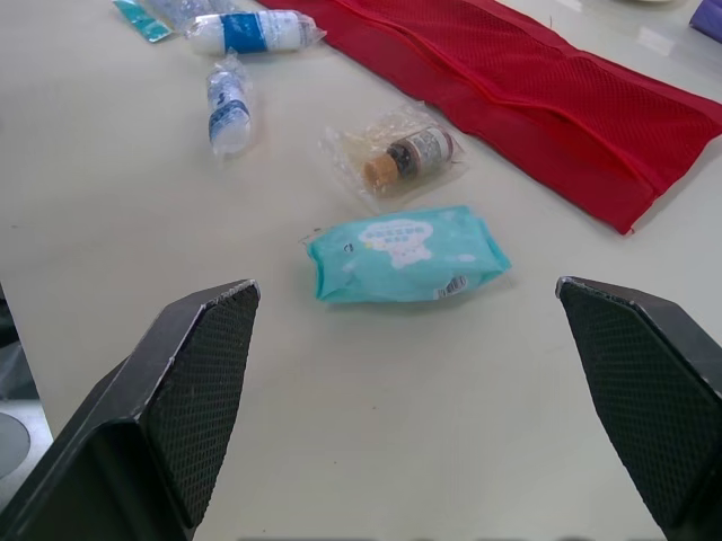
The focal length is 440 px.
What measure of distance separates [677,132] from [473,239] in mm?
221

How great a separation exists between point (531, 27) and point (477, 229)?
0.29 m

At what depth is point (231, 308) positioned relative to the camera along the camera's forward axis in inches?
3.37

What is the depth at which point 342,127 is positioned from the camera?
12.66 inches

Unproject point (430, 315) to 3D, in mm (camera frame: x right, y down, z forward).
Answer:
(36, 22, 230)

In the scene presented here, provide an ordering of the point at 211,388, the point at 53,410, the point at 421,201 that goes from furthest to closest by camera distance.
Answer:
the point at 421,201 → the point at 53,410 → the point at 211,388

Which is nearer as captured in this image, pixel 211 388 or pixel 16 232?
pixel 211 388

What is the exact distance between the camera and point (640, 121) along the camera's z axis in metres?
0.34

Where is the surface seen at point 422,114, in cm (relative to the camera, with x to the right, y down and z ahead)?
(4.7, -12.2, 33.9)

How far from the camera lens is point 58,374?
200 mm

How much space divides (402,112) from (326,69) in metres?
0.08

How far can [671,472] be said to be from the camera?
0.213ft

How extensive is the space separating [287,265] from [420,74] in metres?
0.22

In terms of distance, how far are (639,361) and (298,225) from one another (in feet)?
0.70

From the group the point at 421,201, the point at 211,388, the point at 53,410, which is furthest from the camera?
the point at 421,201

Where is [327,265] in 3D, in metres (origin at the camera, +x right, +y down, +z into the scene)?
(-0.017, -0.003, 0.223)

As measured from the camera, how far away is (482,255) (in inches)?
9.33

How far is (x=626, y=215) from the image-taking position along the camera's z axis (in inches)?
11.05

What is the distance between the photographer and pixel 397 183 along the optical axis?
287 millimetres

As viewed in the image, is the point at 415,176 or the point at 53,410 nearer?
the point at 53,410

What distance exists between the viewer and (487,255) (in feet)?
0.78

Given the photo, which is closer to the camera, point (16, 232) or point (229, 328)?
point (229, 328)

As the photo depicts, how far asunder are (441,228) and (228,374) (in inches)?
6.99
